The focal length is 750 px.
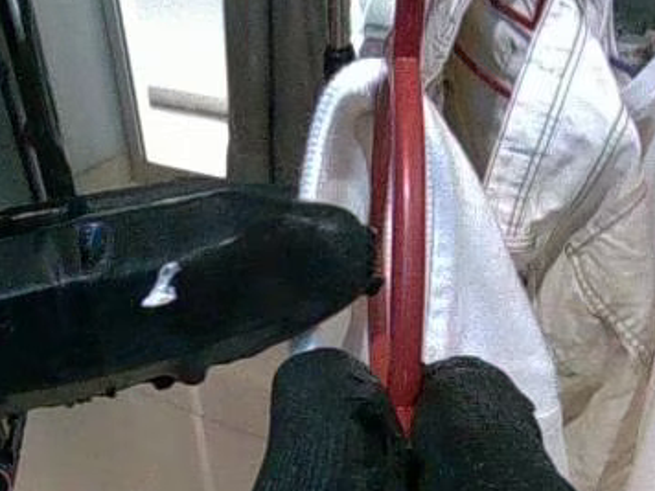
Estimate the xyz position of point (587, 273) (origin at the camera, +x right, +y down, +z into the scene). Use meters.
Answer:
(0.192, 0.021, 0.542)

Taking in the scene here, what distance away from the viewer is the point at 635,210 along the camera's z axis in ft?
1.651

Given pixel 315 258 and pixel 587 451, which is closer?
pixel 315 258

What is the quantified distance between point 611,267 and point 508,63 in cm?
18.3

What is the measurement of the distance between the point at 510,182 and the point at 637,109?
10.1cm

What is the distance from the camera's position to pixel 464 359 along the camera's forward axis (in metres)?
0.097

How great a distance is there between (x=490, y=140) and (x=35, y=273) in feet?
1.895

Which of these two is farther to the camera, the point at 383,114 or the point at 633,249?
the point at 633,249

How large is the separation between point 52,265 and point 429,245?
5.8 centimetres

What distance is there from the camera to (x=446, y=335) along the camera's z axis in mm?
122

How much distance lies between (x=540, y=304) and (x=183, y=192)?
1.696 ft

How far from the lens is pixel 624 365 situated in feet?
1.821

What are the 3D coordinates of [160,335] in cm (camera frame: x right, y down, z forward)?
(-2.5, 1.4, 11.0)

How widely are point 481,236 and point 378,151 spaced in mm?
23

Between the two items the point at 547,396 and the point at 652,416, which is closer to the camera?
the point at 547,396

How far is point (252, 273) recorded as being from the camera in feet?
0.367

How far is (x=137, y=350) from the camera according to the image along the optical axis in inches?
4.33

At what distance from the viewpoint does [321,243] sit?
11.4 cm

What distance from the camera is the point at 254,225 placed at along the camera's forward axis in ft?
0.366

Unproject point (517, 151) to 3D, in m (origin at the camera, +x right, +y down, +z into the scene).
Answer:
(0.132, -0.064, 0.516)

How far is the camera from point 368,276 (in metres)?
0.116
